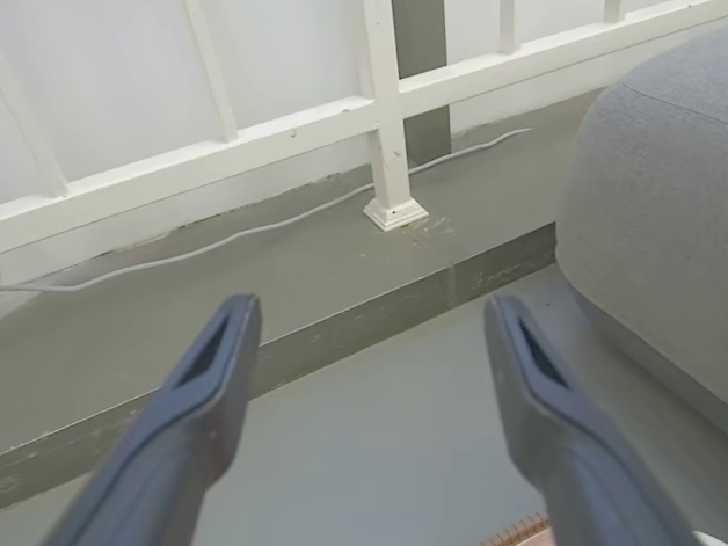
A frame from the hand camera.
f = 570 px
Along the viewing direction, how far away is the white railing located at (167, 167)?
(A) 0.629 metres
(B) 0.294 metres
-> A
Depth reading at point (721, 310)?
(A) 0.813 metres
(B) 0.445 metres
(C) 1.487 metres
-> B
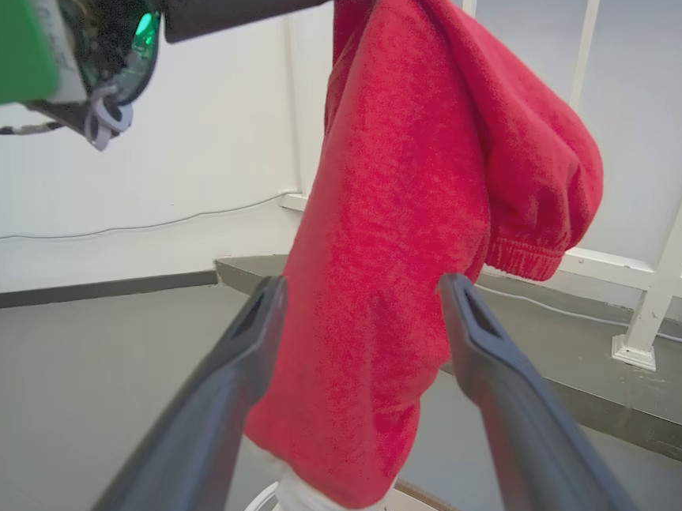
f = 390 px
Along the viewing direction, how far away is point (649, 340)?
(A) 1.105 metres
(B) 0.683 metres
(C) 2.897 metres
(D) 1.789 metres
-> B
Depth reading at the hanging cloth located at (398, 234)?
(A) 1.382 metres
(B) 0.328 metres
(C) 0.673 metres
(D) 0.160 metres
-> D
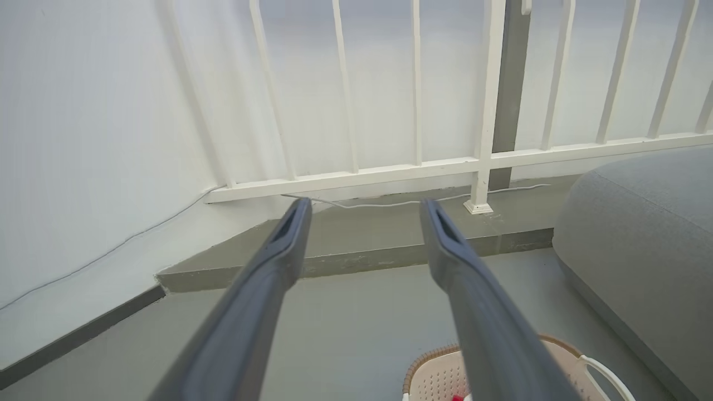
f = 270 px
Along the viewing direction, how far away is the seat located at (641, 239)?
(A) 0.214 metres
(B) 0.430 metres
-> B
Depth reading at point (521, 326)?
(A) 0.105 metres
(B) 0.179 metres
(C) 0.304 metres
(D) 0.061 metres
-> D
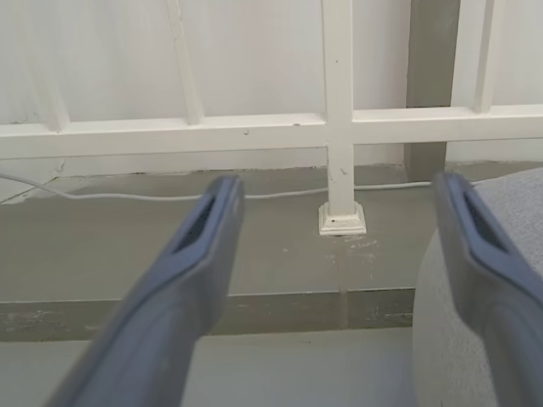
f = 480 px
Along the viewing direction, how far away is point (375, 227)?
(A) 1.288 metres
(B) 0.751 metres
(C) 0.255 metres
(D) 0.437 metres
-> B
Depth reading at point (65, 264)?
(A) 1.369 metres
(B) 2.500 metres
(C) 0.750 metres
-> C
